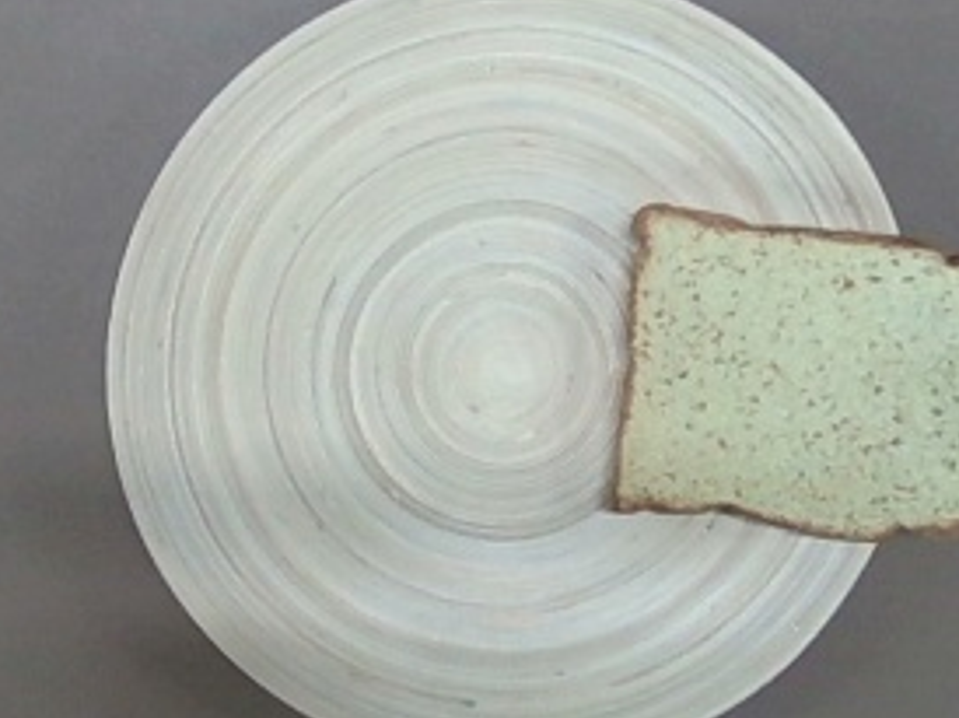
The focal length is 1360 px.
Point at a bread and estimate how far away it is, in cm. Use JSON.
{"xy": [831, 383], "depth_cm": 47.9}
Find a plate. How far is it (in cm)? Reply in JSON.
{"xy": [365, 359], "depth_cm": 52.6}
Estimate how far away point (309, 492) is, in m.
0.525
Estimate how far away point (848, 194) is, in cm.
48.6
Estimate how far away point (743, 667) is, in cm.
50.7
